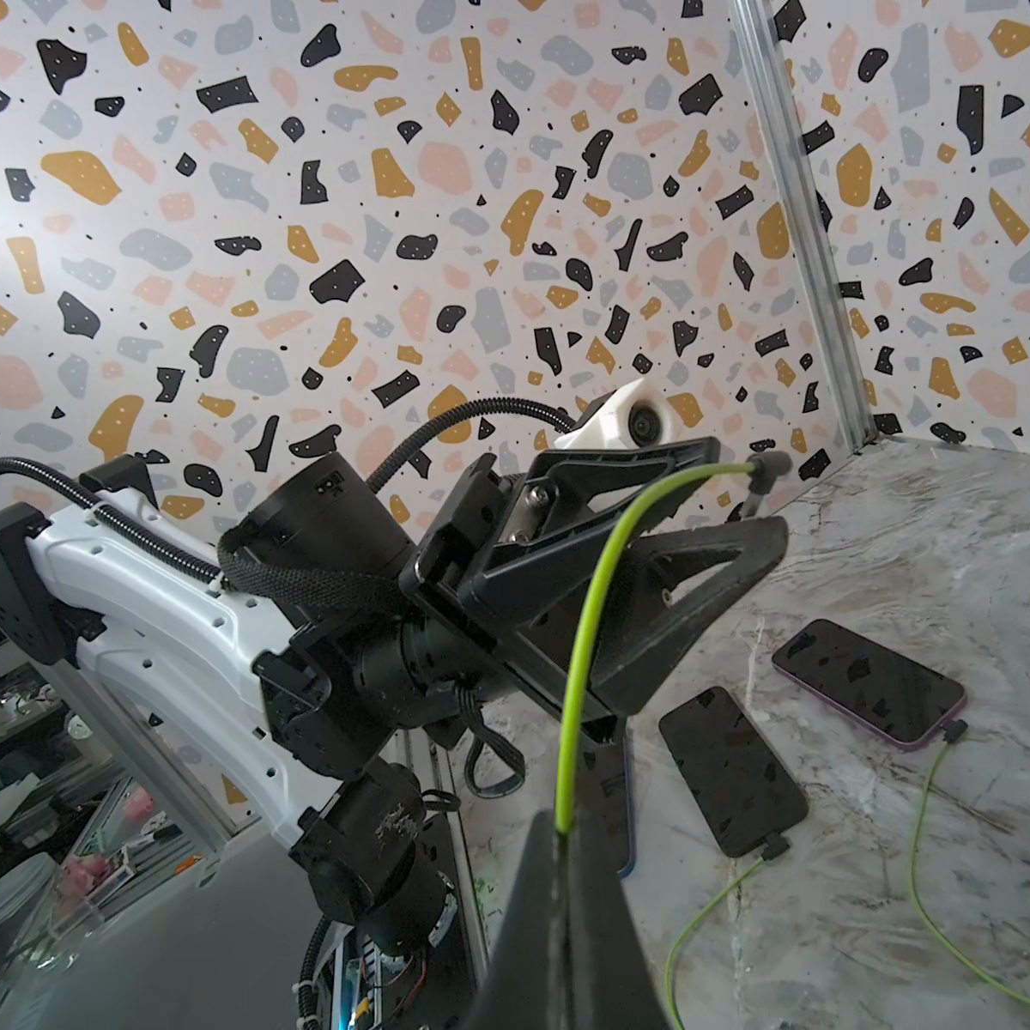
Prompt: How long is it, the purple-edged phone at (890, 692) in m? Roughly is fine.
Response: 0.14 m

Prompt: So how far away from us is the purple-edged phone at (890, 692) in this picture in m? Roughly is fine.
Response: 0.46 m

